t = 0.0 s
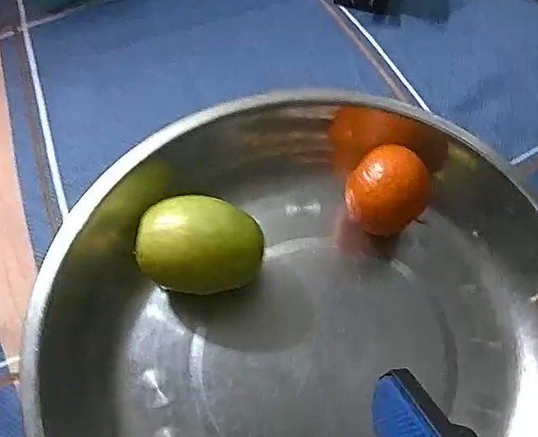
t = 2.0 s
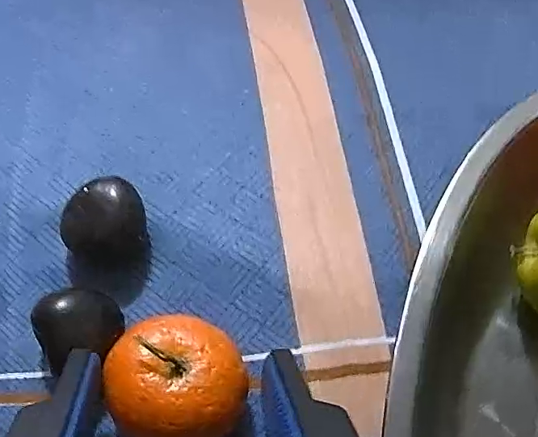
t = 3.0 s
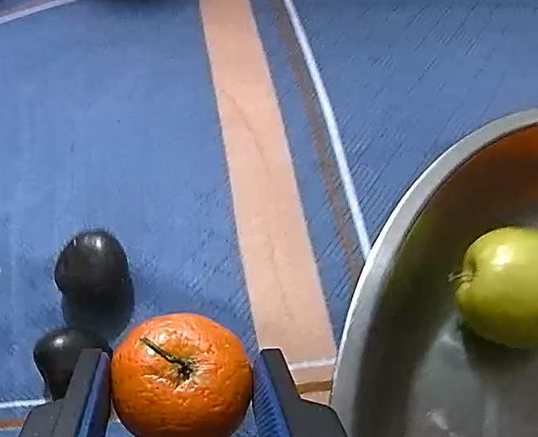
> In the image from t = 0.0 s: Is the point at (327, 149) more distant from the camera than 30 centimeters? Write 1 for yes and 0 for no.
0
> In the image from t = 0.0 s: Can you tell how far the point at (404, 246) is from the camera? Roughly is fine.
Roughly 23 centimeters
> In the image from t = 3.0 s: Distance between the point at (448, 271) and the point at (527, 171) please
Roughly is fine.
Roughly 6 centimeters
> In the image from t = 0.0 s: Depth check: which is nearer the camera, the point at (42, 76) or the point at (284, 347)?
The point at (284, 347)
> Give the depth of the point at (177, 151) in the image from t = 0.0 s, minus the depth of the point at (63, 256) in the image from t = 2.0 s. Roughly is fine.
6 centimeters
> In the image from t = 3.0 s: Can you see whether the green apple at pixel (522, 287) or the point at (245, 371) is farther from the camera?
The green apple at pixel (522, 287)
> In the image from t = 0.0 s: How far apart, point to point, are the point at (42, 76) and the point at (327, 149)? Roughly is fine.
Roughly 18 centimeters
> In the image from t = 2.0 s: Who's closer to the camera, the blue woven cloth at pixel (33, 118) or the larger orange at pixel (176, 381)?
The larger orange
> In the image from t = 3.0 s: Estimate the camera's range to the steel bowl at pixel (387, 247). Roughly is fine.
Roughly 15 centimeters
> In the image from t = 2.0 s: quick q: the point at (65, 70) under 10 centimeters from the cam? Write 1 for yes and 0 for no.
0
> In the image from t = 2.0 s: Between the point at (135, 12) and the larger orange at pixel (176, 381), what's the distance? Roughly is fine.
Roughly 16 centimeters
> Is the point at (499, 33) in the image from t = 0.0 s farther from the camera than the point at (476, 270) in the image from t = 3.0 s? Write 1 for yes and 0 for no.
1
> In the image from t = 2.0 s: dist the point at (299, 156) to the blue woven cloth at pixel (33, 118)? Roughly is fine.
Roughly 10 centimeters
